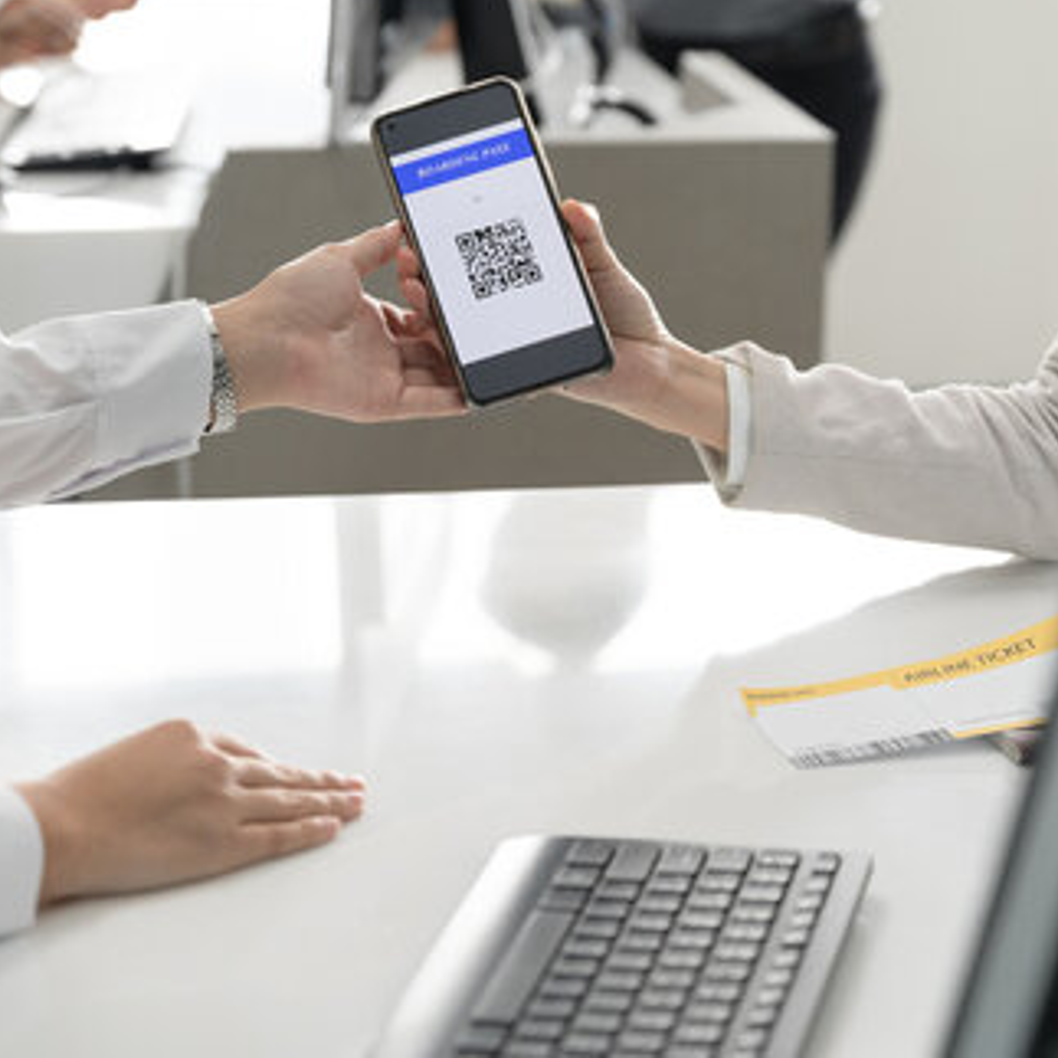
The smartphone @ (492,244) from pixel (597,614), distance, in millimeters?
183 millimeters
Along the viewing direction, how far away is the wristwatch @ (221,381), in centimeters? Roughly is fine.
165 centimeters
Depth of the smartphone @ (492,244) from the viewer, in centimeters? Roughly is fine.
161 centimeters
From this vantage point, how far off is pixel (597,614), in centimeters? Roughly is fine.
161 centimeters
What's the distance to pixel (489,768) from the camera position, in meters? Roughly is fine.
1.46 meters
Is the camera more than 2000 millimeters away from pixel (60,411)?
no
